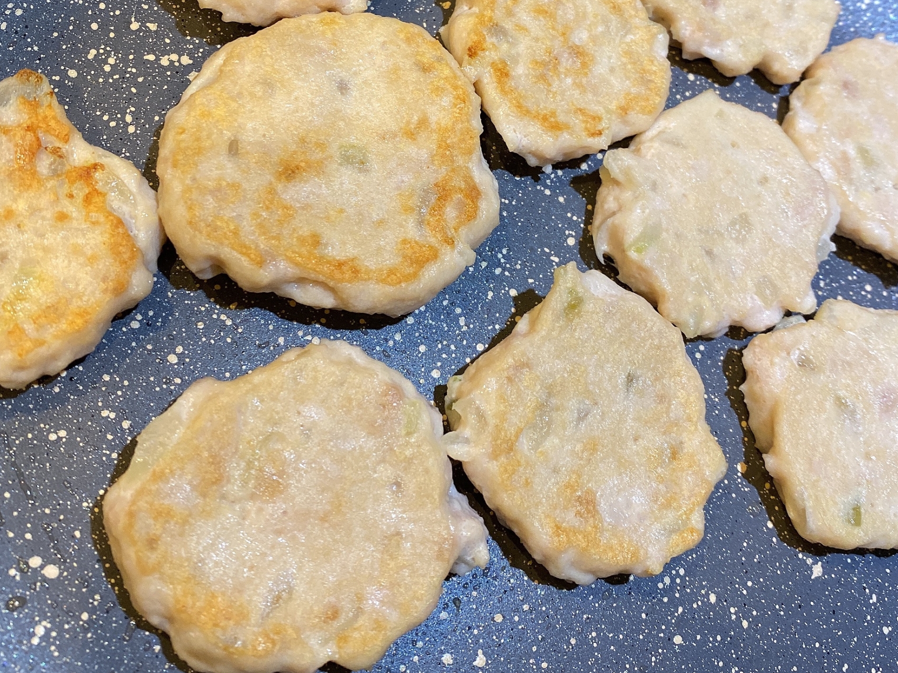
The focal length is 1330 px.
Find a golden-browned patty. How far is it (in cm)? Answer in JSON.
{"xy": [290, 515], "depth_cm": 25.0}
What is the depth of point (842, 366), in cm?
30.4
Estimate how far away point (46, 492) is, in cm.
25.5
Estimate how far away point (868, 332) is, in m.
0.31
